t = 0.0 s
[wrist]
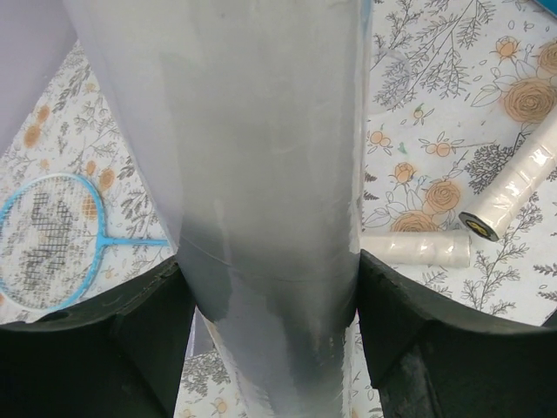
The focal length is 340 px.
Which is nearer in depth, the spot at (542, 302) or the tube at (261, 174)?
The tube at (261, 174) is closer to the camera.
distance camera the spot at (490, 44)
30.2 cm.
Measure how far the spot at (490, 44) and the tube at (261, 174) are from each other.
It's about 33.4 cm.
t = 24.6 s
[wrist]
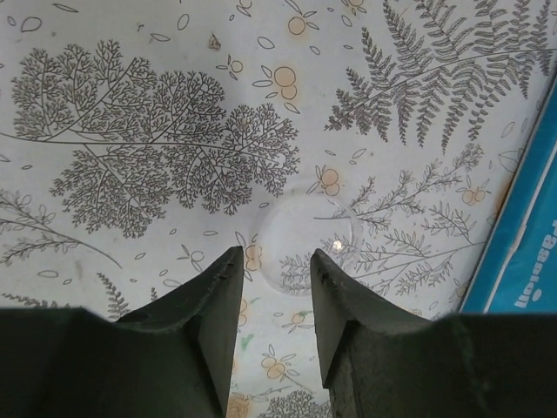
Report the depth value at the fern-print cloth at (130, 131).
Maybe 15.8 cm.
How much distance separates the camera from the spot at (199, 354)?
About 7.2 cm.
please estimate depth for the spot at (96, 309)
It's about 17.9 cm away.
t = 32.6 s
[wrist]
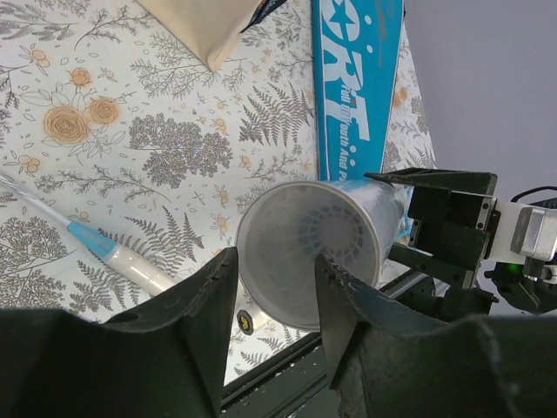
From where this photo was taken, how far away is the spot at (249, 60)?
Close to 49.1 cm.
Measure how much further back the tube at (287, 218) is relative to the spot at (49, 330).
That's about 13.6 cm.
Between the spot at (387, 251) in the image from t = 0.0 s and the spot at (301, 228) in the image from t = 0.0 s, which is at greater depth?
Farther: the spot at (387, 251) in the image from t = 0.0 s
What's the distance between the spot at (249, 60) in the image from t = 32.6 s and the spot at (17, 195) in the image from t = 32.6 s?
About 33.7 cm, straight-line.
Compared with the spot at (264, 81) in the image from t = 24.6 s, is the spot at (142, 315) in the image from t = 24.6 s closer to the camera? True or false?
True
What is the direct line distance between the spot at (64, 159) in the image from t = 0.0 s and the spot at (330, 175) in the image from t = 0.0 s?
About 54.6 cm, straight-line.
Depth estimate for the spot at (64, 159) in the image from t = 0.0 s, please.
Close to 50.3 cm.
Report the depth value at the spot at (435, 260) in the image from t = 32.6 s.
The spot at (435, 260) in the image from t = 32.6 s sits about 34.5 cm away.
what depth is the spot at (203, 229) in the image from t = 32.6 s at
Somewhere near 42.1 cm.
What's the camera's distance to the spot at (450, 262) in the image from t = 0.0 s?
The camera is 26.6 cm from the spot at (450, 262) in the image from t = 0.0 s.
